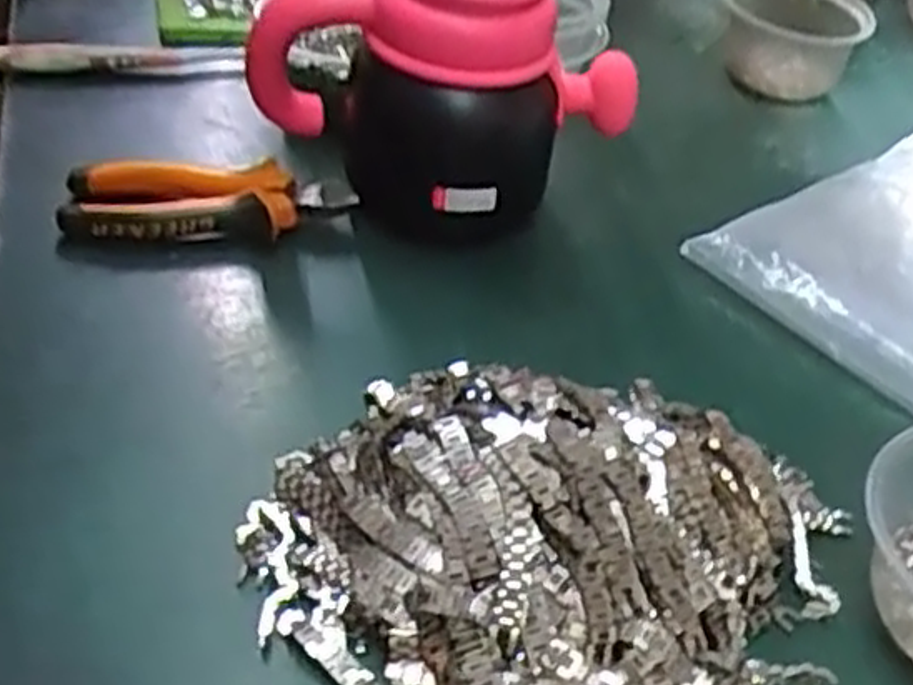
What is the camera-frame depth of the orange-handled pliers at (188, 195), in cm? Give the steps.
Edges: (60, 205), (358, 205)
Physical span across the line of sight ≈ 16.7 cm
Span in the image = 358 − 60 = 298 px
Focal length ≈ 1090 px
Depth = focal length × physical span ÷ span in the image = 1090 × 16.7 ÷ 298 = 61.1 cm
